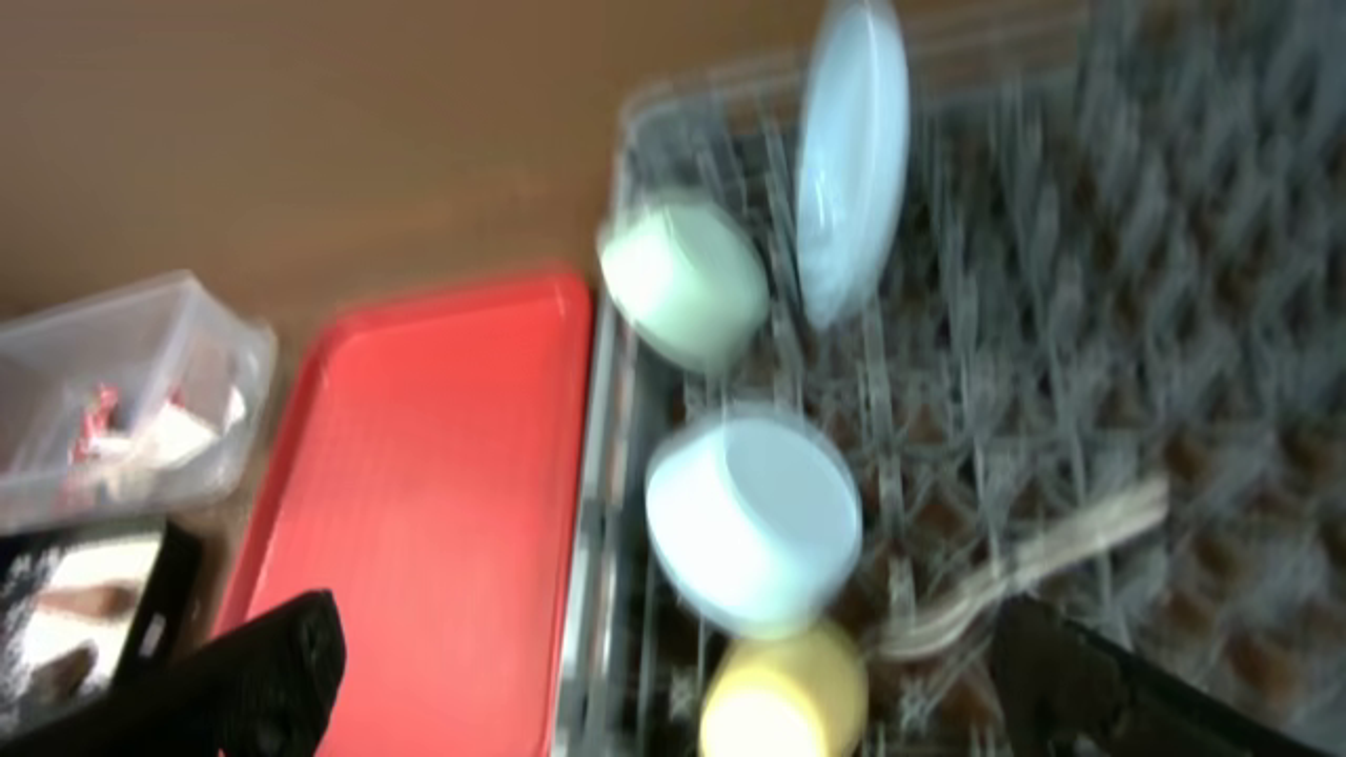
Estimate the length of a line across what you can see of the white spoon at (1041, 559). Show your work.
Actual size: about 18.2 cm
Endpoints: (879, 654), (1168, 486)
Size in the image = sqrt((1168 - 879)^2 + (654 - 486)^2) = 334 px
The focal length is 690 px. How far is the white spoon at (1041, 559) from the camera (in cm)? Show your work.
Distance from the camera = focal length * actual size / size in the image = 690 * 18.2 / 334 = 37.6 cm
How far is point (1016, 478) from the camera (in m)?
0.398
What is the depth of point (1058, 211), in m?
0.465
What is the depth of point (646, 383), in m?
0.474
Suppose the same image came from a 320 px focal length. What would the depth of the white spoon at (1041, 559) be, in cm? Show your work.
Distance from the camera = focal length * actual size / size in the image = 320 * 18.2 / 334 = 17.4 cm
